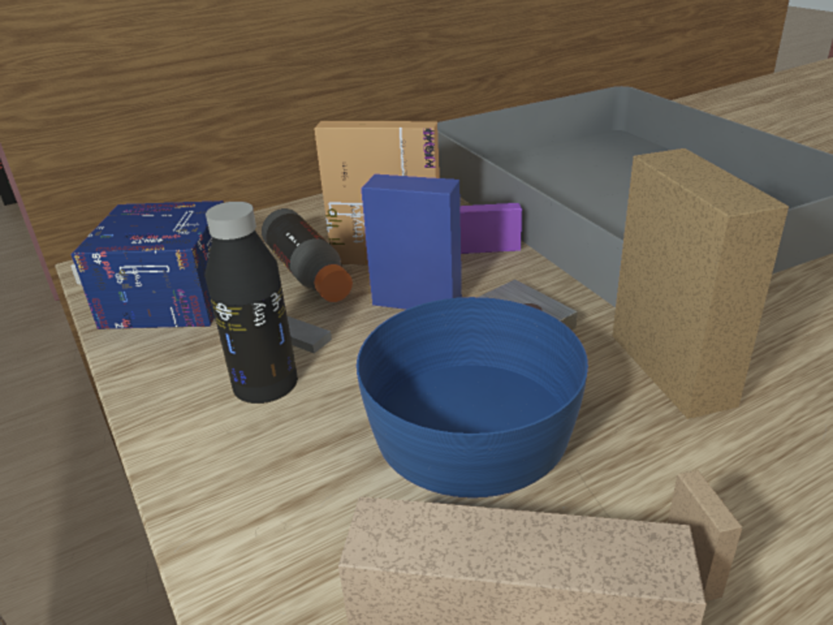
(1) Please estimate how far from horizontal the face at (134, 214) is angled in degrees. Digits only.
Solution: 0
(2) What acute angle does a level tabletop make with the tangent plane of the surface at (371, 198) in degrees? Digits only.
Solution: 90
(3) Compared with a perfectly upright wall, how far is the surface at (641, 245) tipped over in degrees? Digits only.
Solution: 0
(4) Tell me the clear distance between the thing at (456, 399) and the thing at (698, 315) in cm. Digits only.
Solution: 6.6
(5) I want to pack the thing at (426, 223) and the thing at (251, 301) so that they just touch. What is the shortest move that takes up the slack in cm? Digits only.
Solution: 10.4
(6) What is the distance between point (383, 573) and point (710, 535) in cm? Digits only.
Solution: 15.9
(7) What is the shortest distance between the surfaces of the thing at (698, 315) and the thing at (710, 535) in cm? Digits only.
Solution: 10.4
